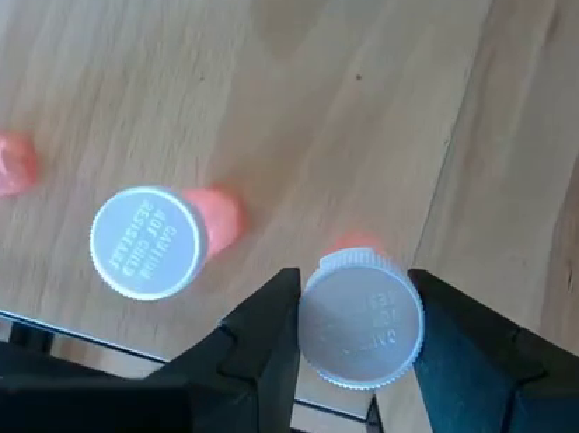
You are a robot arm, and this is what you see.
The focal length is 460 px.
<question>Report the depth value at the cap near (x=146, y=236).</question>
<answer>10.5cm</answer>
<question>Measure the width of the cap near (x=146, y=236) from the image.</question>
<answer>2.7cm</answer>
